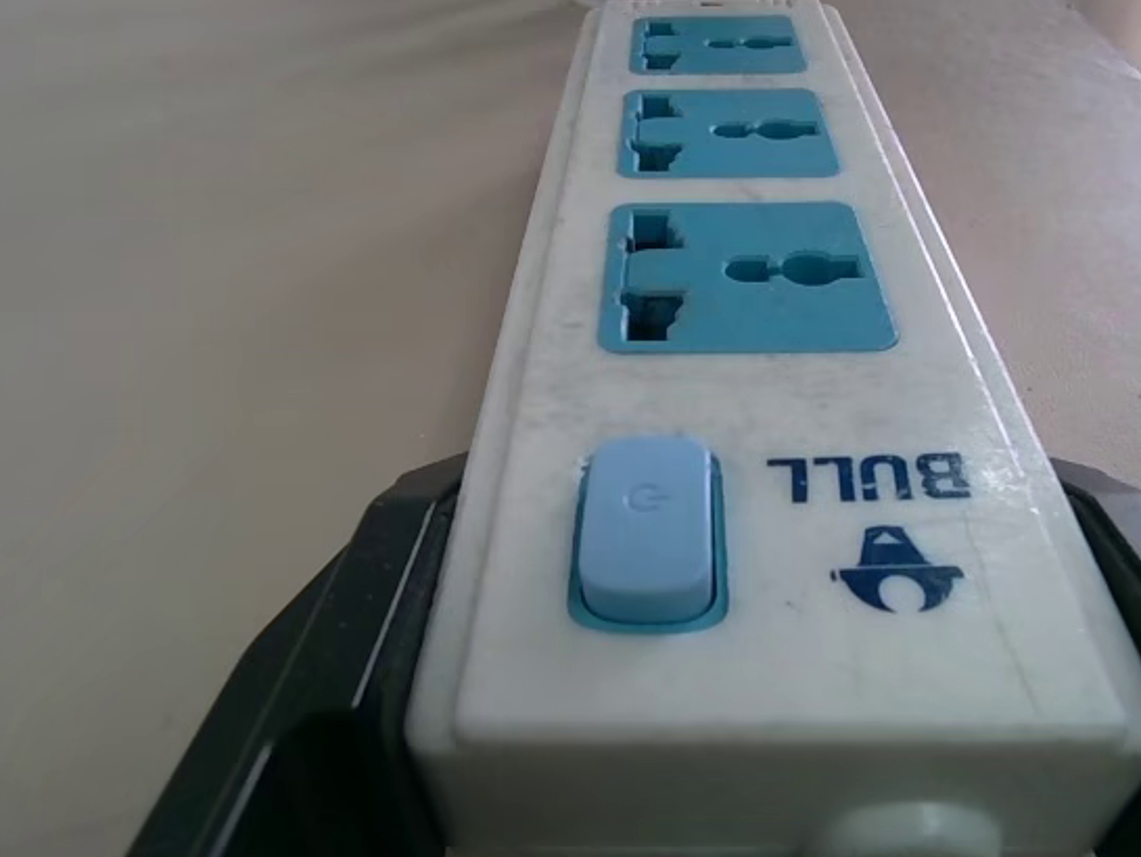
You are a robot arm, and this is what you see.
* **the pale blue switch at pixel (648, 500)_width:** 10 mm
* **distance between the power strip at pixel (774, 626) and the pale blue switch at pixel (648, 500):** 14 mm
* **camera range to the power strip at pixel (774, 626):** 63 mm
